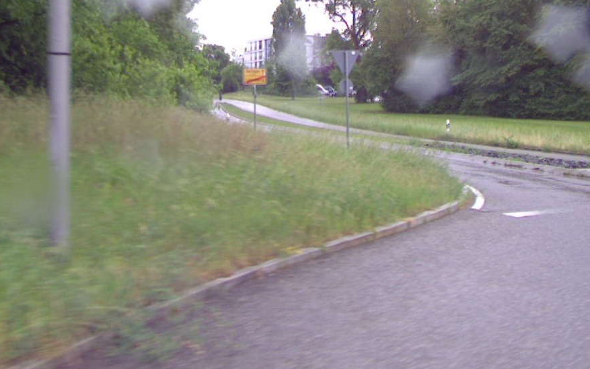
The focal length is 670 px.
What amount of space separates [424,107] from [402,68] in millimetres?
5010

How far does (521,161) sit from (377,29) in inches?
2162

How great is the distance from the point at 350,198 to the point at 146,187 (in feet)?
8.55

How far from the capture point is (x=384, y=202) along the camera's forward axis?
8.06 m

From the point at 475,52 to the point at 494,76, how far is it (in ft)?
20.0

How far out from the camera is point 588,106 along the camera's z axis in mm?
51317

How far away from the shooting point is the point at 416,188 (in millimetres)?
9838

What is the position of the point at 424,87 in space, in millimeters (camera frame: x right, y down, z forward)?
(12870, -9346, 67552)

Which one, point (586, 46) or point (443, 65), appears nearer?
point (586, 46)

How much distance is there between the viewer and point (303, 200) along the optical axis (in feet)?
24.9

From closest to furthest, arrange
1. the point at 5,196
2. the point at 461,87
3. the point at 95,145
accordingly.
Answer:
the point at 5,196, the point at 95,145, the point at 461,87

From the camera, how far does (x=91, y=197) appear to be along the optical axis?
611 centimetres

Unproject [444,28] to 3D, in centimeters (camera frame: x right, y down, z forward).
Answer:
(1311, -1327, 5919)

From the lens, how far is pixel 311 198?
7.59 meters

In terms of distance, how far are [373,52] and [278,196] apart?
64196mm

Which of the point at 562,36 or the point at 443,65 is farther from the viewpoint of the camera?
the point at 443,65

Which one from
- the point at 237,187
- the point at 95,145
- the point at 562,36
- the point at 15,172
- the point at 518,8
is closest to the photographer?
the point at 15,172

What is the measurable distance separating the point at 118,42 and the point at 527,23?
127ft

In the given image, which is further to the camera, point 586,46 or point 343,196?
point 586,46

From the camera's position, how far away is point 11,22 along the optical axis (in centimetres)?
1936

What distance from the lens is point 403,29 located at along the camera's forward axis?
68.9 metres

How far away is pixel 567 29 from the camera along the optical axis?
5067 cm

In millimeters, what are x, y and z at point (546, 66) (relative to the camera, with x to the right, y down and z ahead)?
(19573, -8903, 53613)
